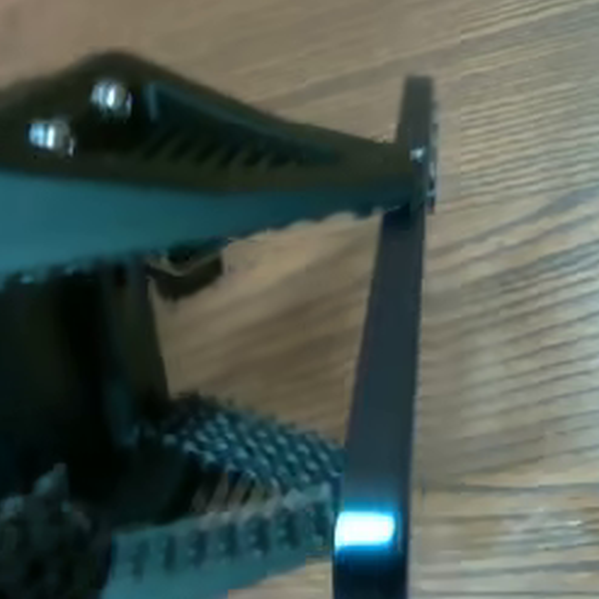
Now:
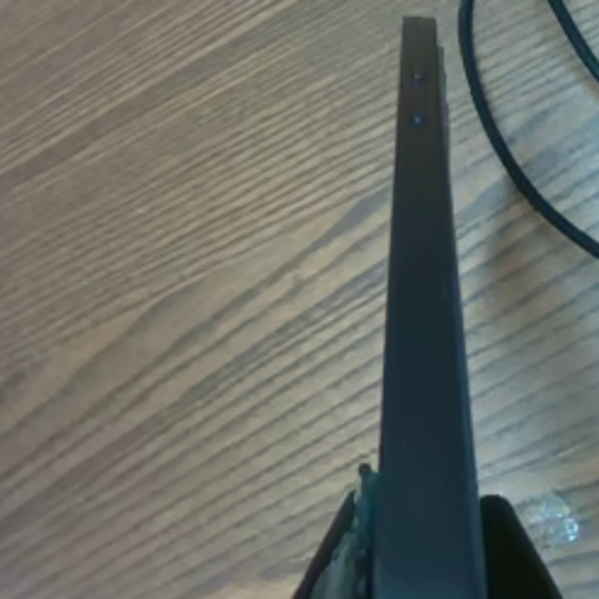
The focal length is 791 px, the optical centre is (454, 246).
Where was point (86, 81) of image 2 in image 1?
[348, 40]
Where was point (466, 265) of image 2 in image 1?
out of view
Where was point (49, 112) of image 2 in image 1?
[310, 58]
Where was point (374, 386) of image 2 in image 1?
[549, 349]
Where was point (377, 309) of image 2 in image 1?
[566, 285]
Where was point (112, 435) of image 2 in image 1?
[302, 337]
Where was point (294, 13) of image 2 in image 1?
[547, 25]
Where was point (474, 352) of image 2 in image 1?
out of view
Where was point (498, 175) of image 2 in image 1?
out of view
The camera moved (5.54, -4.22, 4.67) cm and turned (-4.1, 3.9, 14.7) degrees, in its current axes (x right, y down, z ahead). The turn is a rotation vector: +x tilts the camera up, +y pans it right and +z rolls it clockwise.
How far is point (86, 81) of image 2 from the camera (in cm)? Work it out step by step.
Same point in image 1: (348, 40)
Lens distortion: small
With the camera's turn undone = (348, 40) rotated by (4.1, -3.9, -14.7) degrees = (232, 18)
Shift in x = 232 - 86 = 146 px
Pixels from centre = 232 - 454 = -222 px
Depth = (focal length × move right - pixels from centre × move ahead) / shift = (791 × 5.54 - (-222) × 4.67) / 146 = (4382.14 - (-1036.74)) / 146 = 5418.88 / 146 = 37.1 cm
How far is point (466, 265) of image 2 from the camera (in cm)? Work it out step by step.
Same point in image 1: out of view, so can't triangulate
Estimated depth ≈ 29.9 cm
